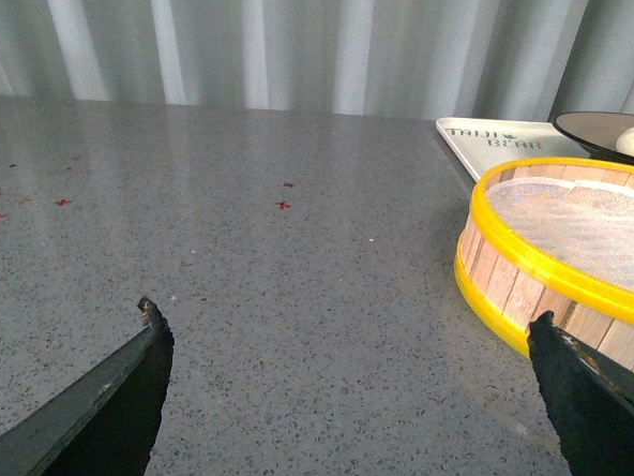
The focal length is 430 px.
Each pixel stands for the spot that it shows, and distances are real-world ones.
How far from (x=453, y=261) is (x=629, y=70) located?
0.55 meters

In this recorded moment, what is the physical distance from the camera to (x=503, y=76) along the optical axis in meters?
0.69

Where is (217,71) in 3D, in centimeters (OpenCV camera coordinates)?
(-16.3, -27.4, 70.1)

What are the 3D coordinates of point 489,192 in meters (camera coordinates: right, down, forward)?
(0.139, -0.036, 0.345)

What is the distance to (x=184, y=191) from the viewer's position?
440 mm

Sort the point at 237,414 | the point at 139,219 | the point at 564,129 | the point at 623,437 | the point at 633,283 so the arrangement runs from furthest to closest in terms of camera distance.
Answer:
1. the point at 564,129
2. the point at 139,219
3. the point at 633,283
4. the point at 237,414
5. the point at 623,437

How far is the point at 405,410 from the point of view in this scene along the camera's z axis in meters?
0.23

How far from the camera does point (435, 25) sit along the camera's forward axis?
65.2cm

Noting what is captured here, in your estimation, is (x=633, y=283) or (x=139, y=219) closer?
(x=633, y=283)

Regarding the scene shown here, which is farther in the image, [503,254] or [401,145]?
[401,145]

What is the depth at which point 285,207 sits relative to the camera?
16.58 inches

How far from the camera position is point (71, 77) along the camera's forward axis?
2.283 feet

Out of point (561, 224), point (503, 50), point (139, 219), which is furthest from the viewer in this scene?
point (503, 50)

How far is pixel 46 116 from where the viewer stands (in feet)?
2.13

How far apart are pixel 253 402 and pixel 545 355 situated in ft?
0.55

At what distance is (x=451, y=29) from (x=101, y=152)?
0.53 metres

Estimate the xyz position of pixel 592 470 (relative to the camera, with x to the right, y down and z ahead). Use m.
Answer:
(0.052, 0.044, 0.081)

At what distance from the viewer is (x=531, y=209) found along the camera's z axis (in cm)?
37.4

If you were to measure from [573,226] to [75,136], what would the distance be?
59.6cm

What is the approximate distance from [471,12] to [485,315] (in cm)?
51.8

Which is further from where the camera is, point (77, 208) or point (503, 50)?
point (503, 50)

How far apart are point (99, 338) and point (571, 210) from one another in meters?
0.39

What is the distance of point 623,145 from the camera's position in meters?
0.48
